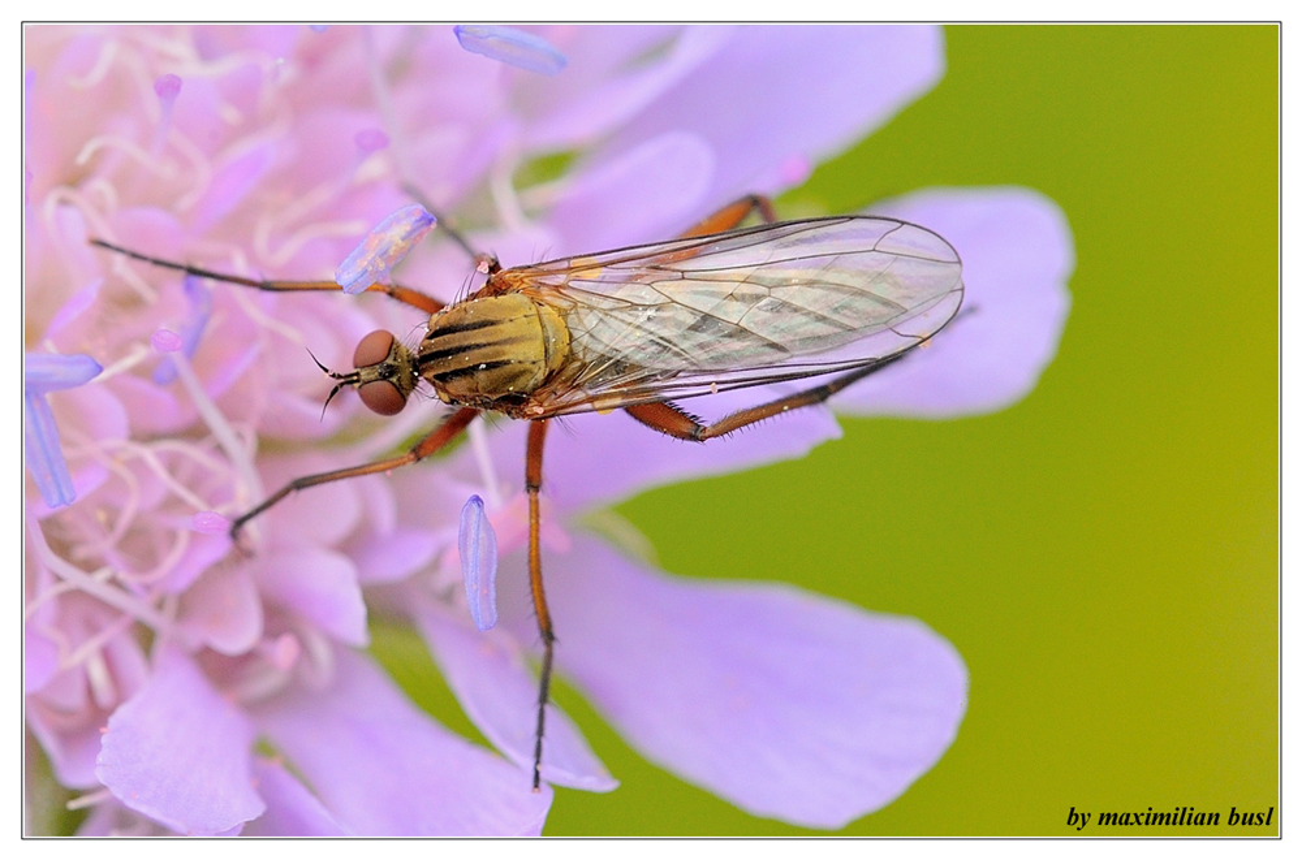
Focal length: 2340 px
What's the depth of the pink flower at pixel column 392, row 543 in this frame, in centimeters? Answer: 4.0
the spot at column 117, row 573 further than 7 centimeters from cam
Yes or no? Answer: No.
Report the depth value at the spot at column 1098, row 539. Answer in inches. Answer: 1.9
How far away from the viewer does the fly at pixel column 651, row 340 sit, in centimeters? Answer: 4.1
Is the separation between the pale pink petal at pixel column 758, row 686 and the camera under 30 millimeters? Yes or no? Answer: No.
